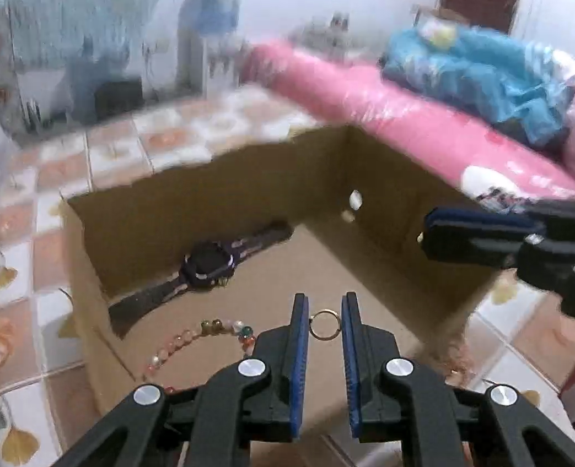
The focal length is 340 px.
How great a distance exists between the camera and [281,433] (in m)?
0.070

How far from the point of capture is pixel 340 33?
84.8 centimetres

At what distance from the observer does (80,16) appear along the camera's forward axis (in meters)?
1.362

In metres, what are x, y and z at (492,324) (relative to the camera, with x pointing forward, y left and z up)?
(0.294, -0.207, -0.096)

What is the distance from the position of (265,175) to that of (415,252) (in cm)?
17.3

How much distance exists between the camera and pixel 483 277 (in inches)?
10.57

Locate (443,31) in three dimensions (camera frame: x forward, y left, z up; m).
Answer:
(0.771, -0.432, 0.583)

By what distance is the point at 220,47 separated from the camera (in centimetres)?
175.3

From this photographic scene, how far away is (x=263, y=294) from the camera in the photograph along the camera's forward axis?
1.042ft

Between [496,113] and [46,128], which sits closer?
[496,113]

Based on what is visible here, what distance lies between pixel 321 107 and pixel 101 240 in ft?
1.776

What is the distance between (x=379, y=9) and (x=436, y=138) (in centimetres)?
248.7

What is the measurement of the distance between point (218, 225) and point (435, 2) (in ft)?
11.189

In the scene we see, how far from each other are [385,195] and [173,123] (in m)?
0.427

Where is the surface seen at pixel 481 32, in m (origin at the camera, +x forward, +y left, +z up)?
(0.699, -0.516, 0.556)

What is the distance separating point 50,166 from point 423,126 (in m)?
0.661

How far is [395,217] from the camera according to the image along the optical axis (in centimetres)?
34.8

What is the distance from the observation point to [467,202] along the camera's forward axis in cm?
26.9

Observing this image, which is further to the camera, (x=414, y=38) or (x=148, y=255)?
(x=414, y=38)

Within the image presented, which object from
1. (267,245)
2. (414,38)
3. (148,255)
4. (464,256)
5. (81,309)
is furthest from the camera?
(414,38)

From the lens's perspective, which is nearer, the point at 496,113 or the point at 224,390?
the point at 224,390

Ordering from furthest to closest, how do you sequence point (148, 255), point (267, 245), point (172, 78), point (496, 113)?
point (172, 78) > point (496, 113) > point (267, 245) > point (148, 255)

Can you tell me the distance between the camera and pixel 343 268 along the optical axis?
0.347 m
